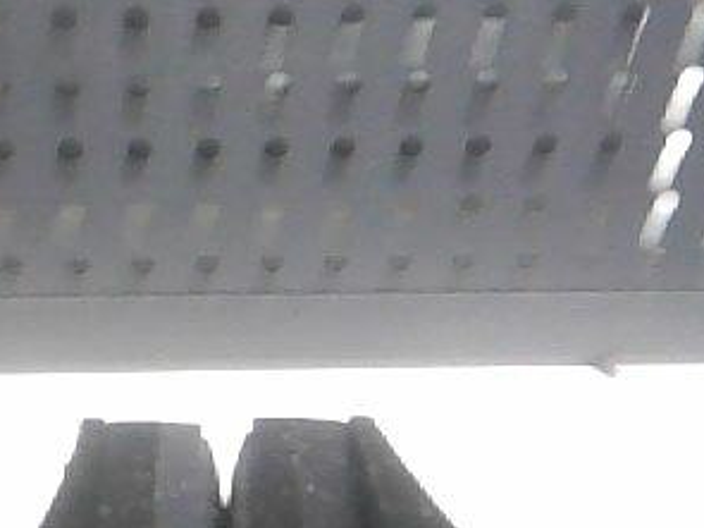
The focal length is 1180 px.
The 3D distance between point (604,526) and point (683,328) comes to 0.05 m.
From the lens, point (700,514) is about 0.30 m away.
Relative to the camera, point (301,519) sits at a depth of 0.09 m.
